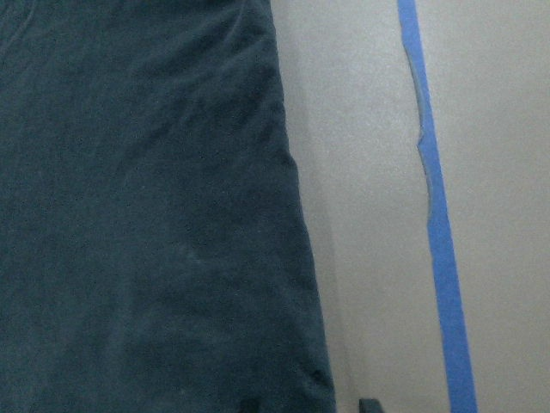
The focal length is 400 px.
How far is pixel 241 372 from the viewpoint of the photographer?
0.534 feet

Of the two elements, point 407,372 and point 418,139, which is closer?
point 407,372

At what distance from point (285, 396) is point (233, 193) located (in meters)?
0.094

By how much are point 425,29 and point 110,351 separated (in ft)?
0.752

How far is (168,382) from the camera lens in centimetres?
16.7

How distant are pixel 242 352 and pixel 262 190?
7.4 cm

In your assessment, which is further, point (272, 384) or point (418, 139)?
point (418, 139)

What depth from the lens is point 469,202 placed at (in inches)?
7.09

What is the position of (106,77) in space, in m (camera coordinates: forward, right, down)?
(0.242, -0.103, -0.077)

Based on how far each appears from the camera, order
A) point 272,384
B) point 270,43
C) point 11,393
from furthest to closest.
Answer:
point 270,43 > point 11,393 > point 272,384

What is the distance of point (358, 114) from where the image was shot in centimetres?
20.6

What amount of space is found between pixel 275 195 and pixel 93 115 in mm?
124

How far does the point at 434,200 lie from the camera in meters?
0.183

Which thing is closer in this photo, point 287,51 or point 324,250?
point 324,250

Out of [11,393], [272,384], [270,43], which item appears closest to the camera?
[272,384]

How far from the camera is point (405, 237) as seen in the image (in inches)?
7.05

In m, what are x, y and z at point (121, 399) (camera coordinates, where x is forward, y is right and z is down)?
(0.169, -0.066, 0.083)

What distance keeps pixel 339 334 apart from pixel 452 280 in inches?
2.10

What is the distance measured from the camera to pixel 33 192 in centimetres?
22.0

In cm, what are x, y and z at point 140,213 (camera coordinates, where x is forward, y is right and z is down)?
(20.3, -6.9, 0.4)

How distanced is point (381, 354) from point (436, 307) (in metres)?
0.030

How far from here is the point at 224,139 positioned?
0.209 meters

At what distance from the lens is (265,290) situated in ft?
0.572
